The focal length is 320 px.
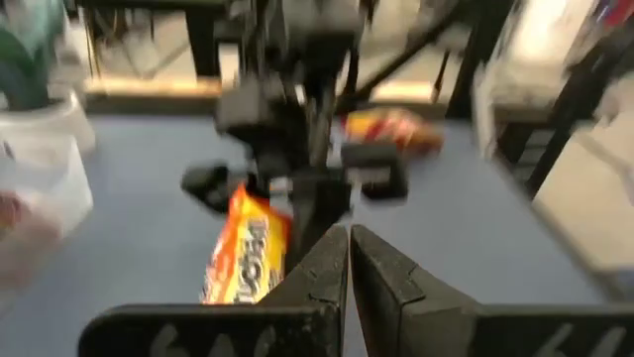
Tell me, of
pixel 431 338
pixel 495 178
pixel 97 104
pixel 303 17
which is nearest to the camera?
pixel 431 338

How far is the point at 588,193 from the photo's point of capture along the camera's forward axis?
184.4 cm

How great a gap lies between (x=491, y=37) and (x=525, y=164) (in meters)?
0.285

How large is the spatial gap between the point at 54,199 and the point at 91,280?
92mm

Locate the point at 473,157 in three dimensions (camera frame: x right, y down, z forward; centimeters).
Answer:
(24.8, -4.0, 51.7)

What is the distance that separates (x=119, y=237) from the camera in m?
0.351

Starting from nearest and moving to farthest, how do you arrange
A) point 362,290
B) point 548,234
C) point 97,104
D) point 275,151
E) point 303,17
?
point 362,290, point 303,17, point 275,151, point 548,234, point 97,104

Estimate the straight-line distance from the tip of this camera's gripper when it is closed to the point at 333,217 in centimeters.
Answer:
13.9

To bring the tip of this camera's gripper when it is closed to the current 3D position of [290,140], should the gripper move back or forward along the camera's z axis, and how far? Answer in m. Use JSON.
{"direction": "forward", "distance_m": 0.127}

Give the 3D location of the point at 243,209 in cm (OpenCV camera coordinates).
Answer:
(-5.1, 1.9, 21.5)

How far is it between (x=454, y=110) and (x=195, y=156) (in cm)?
46.4

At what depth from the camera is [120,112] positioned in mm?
578

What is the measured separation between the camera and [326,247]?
3.37 inches

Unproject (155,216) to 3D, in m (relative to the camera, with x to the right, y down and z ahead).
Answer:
(-0.195, 0.041, 0.379)

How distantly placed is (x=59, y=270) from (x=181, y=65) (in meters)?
3.230

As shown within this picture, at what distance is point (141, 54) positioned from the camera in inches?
128.25

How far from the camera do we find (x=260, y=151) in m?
0.248

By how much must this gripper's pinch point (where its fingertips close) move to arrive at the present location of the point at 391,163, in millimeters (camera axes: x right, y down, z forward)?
(39, -32, 111)

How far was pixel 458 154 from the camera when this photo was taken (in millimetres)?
521

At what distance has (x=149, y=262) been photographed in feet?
1.068

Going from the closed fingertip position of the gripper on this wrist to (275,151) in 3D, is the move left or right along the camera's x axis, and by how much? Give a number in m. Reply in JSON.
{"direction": "left", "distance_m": 0.044}

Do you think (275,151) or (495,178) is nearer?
(275,151)

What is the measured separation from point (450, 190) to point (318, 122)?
275 mm

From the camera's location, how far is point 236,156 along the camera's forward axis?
0.493 meters

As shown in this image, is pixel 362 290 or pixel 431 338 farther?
pixel 362 290

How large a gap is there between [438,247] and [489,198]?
0.134 metres
